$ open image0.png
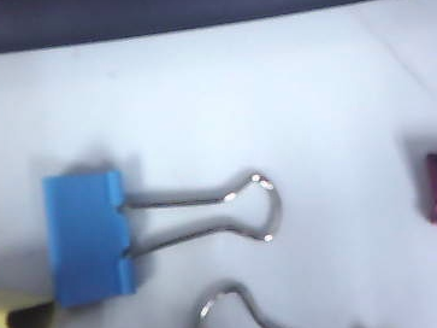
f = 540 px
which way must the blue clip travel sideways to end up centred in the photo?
right

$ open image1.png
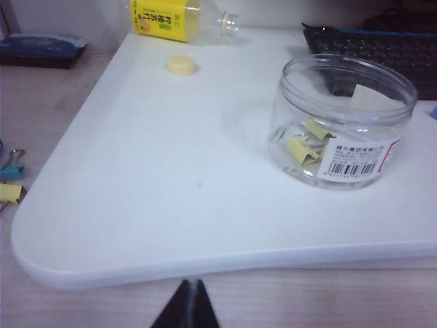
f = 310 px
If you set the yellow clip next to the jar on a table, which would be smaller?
the yellow clip

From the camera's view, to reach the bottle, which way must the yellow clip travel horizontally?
left

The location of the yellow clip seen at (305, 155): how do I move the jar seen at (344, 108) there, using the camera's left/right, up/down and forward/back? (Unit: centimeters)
1.8cm to the left, then 3.0cm down, then 2.8cm forward

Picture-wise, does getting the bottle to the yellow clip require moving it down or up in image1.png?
down

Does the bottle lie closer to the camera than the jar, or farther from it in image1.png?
farther

